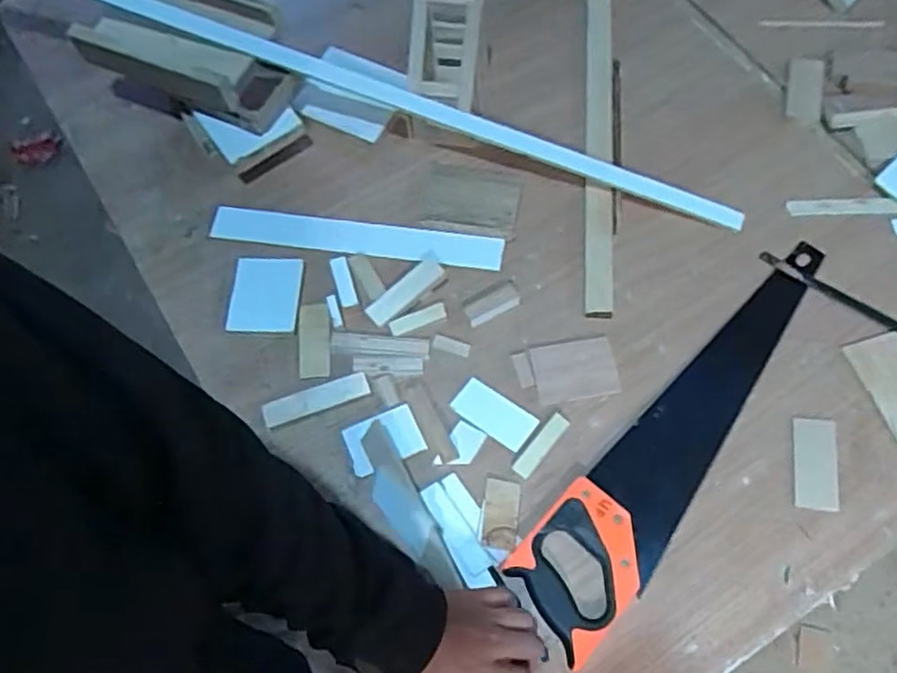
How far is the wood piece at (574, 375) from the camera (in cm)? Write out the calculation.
Edges: (533, 379), (616, 363)
Physical size: about 9.1 cm
Apparent size = sqrt((616 - 533)^2 + (379 - 363)^2) = 85 px
Focal length: about 690 px
Distance from the camera = focal length * physical size / apparent size = 690 * 9.1 / 85 = 73.9 cm
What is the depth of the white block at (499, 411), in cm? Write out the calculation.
Edges: (457, 393), (529, 439)
Physical size: about 9.0 cm
Apparent size = sqrt((529 - 457)^2 + (439 - 393)^2) = 85 px
Distance from the camera = focal length * physical size / apparent size = 690 * 9.0 / 85 = 73.1 cm
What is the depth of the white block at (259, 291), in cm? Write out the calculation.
Edges: (229, 296), (300, 296)
Physical size: about 8.1 cm
Apparent size = 300 - 229 = 71 px
Distance from the camera = focal length * physical size / apparent size = 690 * 8.1 / 71 = 78.7 cm
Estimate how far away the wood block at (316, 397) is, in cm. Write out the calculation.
Edges: (262, 419), (368, 382)
Physical size: about 11.7 cm
Apparent size = sqrt((368 - 262)^2 + (419 - 382)^2) = 112 px
Distance from the camera = focal length * physical size / apparent size = 690 * 11.7 / 112 = 72.1 cm
